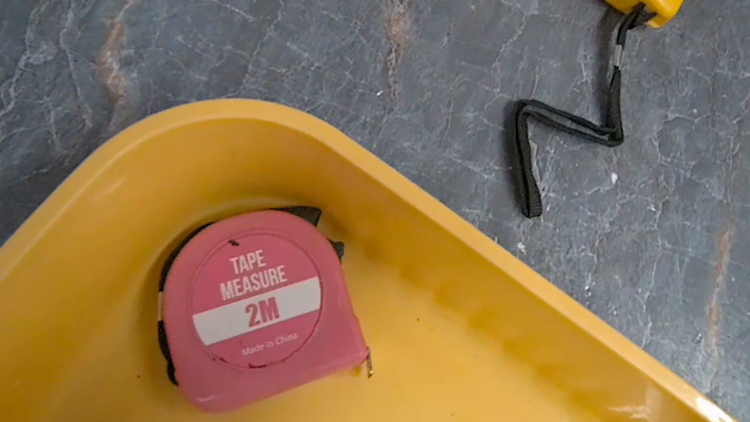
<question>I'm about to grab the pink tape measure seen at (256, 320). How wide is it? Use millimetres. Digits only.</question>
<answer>60</answer>
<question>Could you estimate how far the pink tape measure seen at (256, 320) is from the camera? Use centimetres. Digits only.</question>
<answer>19.7</answer>
